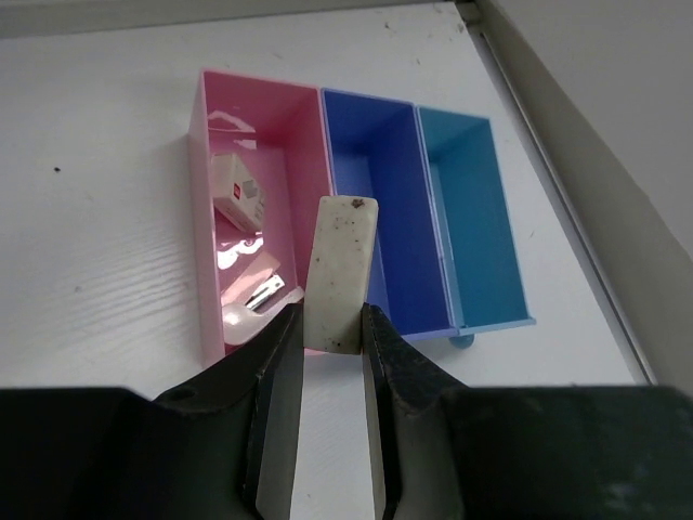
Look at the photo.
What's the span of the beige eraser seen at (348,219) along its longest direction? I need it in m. 0.054 meters
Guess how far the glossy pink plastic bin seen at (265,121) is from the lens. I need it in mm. 291 millimeters
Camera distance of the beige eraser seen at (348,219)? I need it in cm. 14.7 centimeters
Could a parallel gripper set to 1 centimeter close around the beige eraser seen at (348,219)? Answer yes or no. no
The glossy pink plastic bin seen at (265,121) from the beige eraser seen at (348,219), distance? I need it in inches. 6.9 inches
